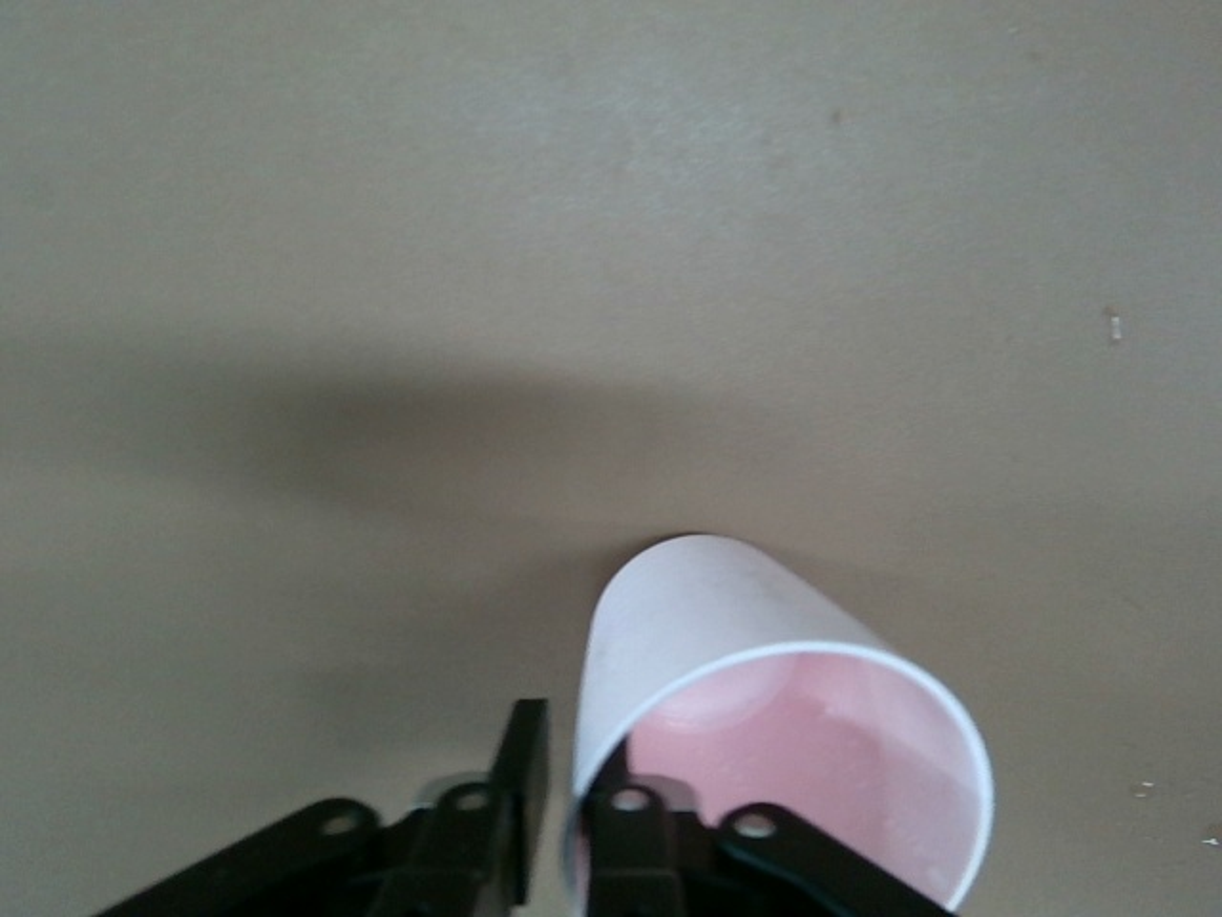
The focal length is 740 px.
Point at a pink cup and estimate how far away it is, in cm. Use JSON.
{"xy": [745, 688], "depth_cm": 20.8}
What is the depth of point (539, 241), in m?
0.176
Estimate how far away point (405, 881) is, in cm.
9.1
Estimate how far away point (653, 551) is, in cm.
19.5
